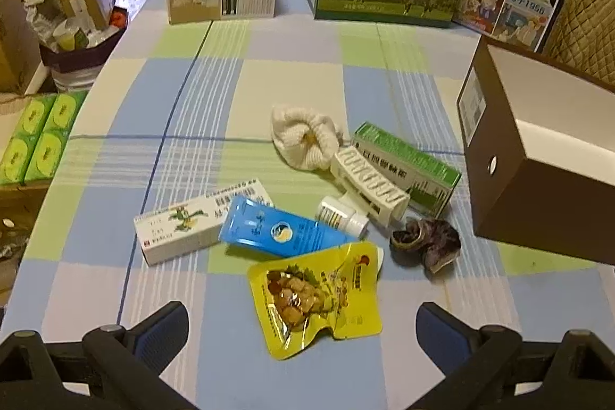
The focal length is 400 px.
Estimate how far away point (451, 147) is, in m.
0.48
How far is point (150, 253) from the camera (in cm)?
32.3
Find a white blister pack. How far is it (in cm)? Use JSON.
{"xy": [370, 185], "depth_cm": 36.6}
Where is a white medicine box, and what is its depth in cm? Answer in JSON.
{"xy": [190, 227], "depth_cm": 33.4}
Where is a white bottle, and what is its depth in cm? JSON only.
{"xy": [343, 215], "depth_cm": 36.1}
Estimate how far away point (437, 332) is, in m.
0.12
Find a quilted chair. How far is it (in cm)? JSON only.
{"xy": [600, 28], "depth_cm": 69.0}
